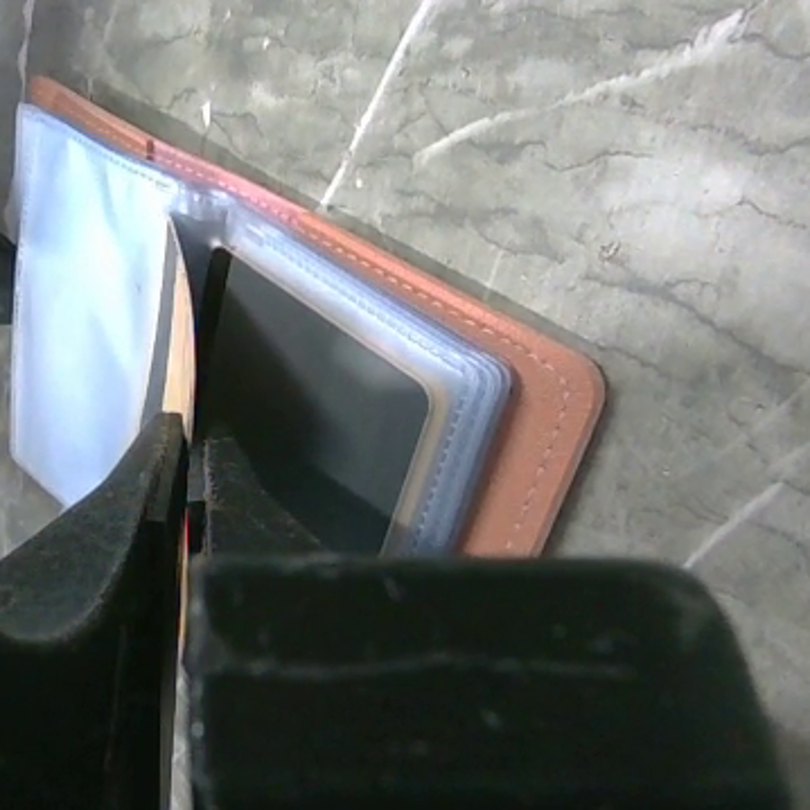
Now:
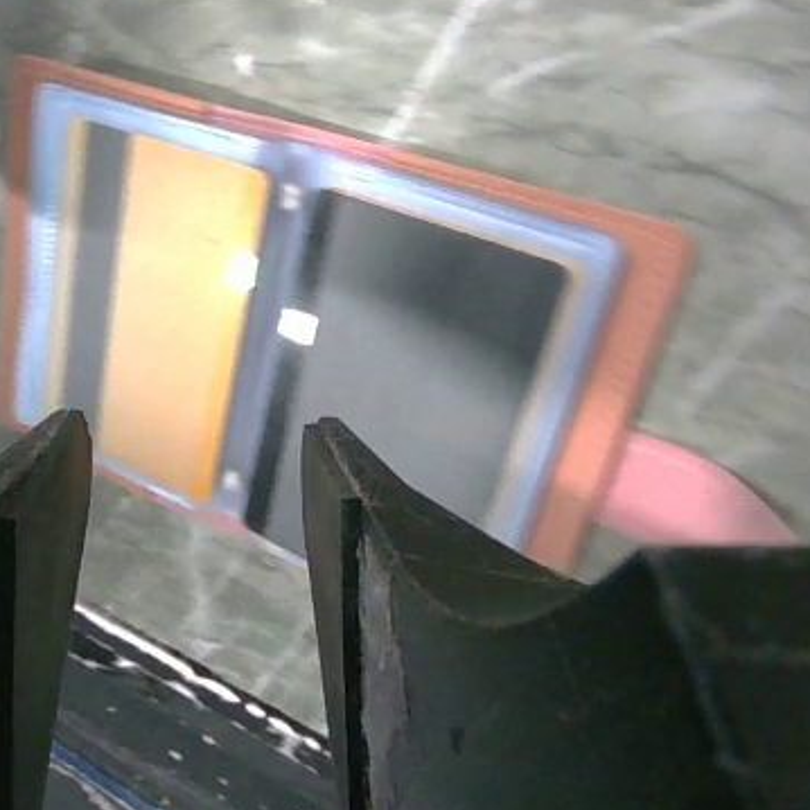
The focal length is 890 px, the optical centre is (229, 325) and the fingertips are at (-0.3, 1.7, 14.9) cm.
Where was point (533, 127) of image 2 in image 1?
[460, 208]
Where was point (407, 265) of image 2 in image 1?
[285, 355]
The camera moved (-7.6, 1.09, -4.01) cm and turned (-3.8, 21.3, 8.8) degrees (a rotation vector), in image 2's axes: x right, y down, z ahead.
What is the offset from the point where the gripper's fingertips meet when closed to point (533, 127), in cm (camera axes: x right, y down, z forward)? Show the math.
Same point in image 1: (460, 208)
Lens distortion: small
Without the rotation = (460, 208) rotated by (3.8, -21.3, -8.8) degrees = (101, 142)
Parallax in x = 101 - 533 = -432 px
Pixels from centre = 101 - 229 = -128 px
Depth = (focal length × move right - pixels from centre × move ahead) / parallax = (890 × (-7.6) - (-128) × (-4.01)) / (-432) = (-6764 - 513.28) / (-432) = -7277.28 / (-432) = 16.8 cm
Right of the camera = (x - centre x) × depth / focal length = (533 - 229) × 16.8 / 890 = 5.7 cm
Down from the camera = (y - centre y) × depth / focal length = (127 - 325) × 16.8 / 890 = -3.7 cm
Offset = (right, down, depth) - fingertips = (5.7, -3.7, 16.8) - (-0.3, 1.7, 14.9) = (6.0, -5.4, 1.9) cm
Between the fingers? no
